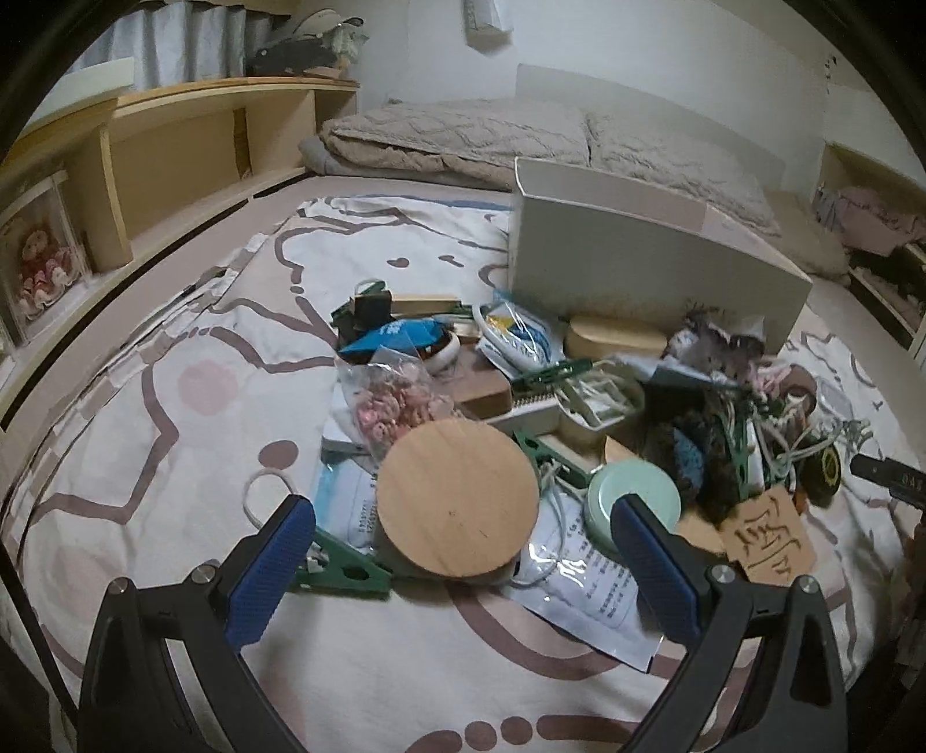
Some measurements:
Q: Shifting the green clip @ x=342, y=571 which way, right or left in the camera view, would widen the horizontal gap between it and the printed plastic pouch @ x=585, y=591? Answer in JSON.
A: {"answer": "left"}
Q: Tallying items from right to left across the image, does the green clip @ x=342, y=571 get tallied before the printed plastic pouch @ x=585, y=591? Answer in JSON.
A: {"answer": "no"}
